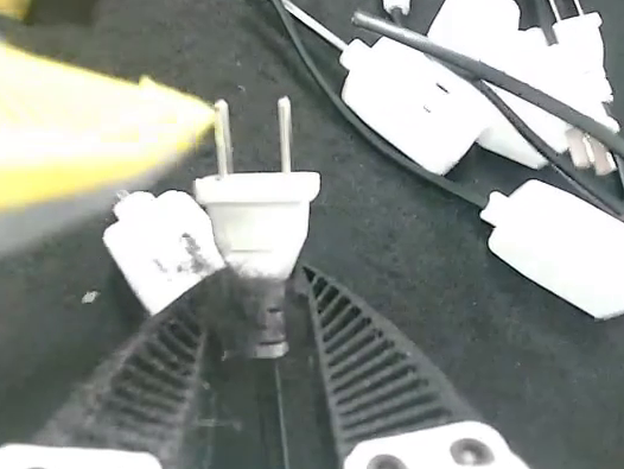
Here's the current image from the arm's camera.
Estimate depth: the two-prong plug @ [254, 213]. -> approx. 11.5 centimetres
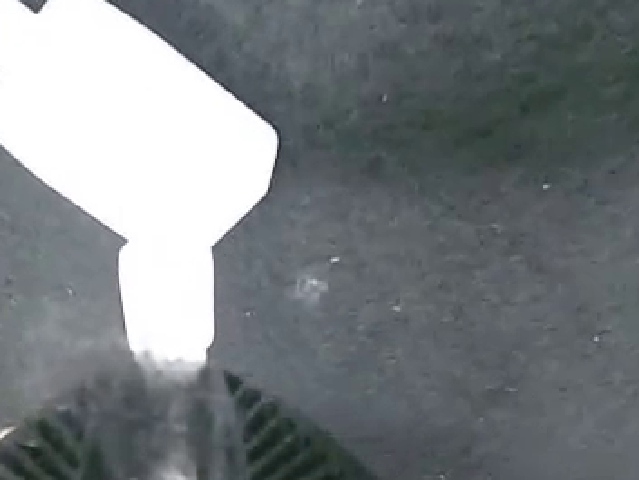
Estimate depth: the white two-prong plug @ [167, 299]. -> approx. 12.5 centimetres
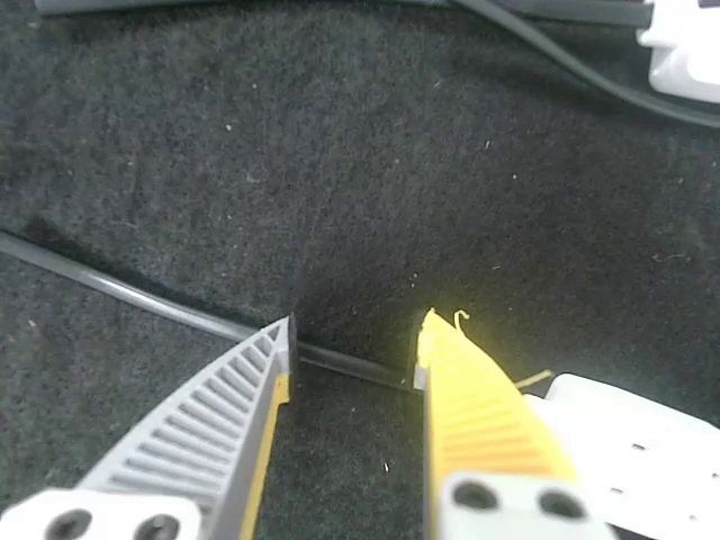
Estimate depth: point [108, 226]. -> approx. 12.0 centimetres
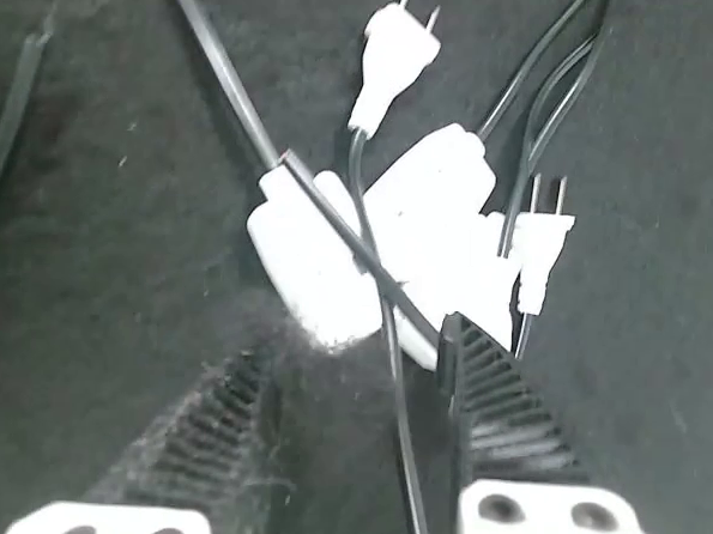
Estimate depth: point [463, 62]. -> approx. 20.0 centimetres
